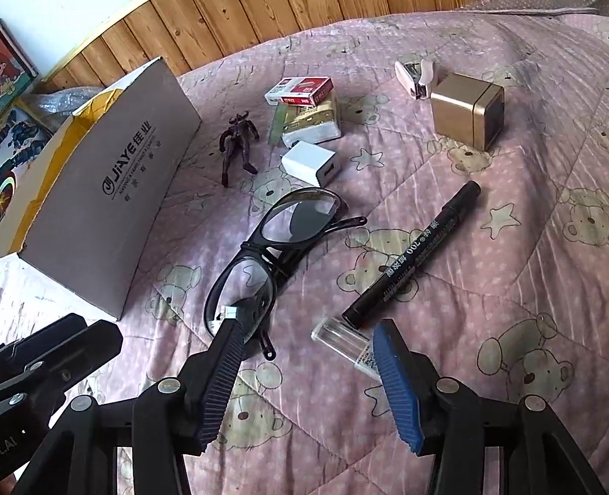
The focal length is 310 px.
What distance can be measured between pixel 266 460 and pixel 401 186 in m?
0.214

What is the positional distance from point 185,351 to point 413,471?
17.4cm

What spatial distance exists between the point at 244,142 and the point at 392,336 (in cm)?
27.3

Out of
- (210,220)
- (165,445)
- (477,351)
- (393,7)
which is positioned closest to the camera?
(165,445)

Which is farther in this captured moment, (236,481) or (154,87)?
(154,87)

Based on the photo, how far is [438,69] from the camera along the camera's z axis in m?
0.306

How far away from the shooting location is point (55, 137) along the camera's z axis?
1.174 feet

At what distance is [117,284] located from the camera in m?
0.255

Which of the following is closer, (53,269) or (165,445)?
(165,445)

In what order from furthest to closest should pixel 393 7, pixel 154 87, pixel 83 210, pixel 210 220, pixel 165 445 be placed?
1. pixel 393 7
2. pixel 154 87
3. pixel 210 220
4. pixel 83 210
5. pixel 165 445

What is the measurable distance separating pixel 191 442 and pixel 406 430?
0.186 feet

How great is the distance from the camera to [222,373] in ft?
0.304

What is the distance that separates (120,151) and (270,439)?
28.6cm

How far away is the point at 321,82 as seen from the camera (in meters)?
0.279

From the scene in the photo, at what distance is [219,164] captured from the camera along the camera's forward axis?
32.8 cm

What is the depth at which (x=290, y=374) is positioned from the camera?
7.08 inches

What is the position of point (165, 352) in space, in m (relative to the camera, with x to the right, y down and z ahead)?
(-0.109, 0.082, 0.216)

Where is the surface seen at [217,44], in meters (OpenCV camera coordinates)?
(-0.189, -0.438, 0.550)

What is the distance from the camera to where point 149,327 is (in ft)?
0.777

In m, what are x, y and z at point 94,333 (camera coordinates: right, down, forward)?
(-0.097, 0.040, 0.116)

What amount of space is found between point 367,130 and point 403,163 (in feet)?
0.196

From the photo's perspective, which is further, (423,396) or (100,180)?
(100,180)

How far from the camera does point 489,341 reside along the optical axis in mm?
137
